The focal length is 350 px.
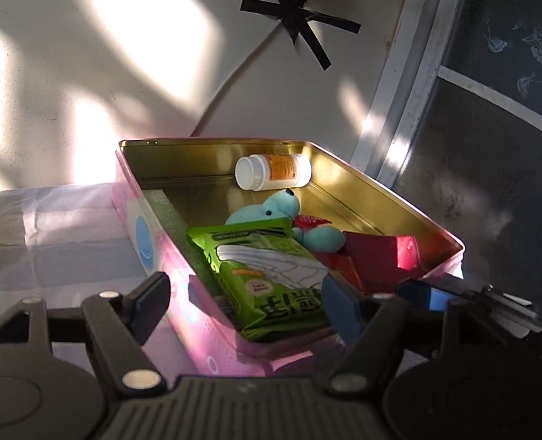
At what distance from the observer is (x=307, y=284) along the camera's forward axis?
228 millimetres

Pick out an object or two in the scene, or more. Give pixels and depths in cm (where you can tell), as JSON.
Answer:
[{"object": "blue plush toy", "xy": [277, 210]}, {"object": "white pill bottle", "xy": [272, 172], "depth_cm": 48.1}, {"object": "red box", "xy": [385, 254], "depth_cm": 35.2}, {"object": "green packet", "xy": [272, 276], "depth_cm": 22.9}, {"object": "pink tin", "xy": [158, 243], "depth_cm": 26.0}]

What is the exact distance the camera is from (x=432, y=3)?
521 mm

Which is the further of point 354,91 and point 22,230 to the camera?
point 354,91

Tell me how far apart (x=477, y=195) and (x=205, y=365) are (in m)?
0.565

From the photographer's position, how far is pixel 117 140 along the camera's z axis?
409mm

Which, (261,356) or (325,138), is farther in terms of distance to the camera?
(325,138)

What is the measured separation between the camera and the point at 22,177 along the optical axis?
0.355 m

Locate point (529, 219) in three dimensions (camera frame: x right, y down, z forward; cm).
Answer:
(45.1, 0.7, 48.9)

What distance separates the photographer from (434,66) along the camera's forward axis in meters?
0.573

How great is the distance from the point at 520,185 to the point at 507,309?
0.437 metres

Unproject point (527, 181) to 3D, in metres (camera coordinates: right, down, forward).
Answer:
(0.442, -0.057, 0.483)

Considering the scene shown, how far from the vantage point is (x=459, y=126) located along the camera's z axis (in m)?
0.572

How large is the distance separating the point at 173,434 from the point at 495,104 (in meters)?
0.658

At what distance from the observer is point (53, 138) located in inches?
13.99

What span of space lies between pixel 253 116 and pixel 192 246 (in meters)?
0.317

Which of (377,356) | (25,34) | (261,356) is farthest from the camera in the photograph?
(25,34)

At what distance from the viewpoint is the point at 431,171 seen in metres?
0.636
